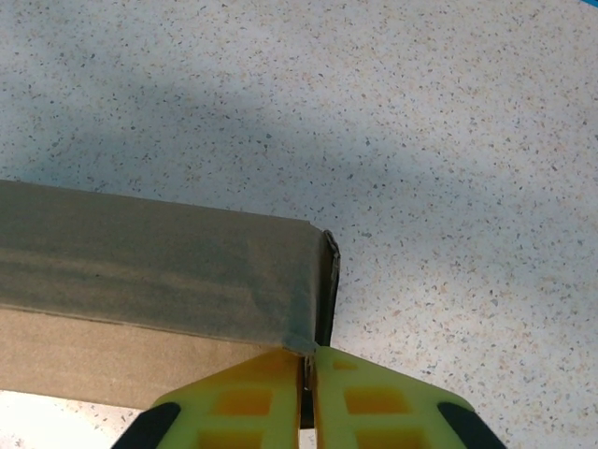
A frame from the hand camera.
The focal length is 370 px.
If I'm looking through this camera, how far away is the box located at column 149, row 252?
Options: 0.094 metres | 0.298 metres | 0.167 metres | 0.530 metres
0.094 metres
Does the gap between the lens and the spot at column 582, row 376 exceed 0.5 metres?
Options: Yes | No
No
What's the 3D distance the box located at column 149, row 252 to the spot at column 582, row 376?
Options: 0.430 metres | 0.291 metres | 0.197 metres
0.291 metres
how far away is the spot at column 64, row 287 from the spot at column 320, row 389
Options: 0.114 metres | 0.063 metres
0.063 metres
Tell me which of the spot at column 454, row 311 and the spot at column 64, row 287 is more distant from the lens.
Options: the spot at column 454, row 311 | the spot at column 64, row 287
the spot at column 454, row 311
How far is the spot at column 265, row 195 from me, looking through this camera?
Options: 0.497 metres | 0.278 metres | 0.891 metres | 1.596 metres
0.278 metres
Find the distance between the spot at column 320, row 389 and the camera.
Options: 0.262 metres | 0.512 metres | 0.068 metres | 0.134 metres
0.068 metres
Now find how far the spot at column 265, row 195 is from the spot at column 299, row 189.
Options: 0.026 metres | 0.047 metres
0.026 metres
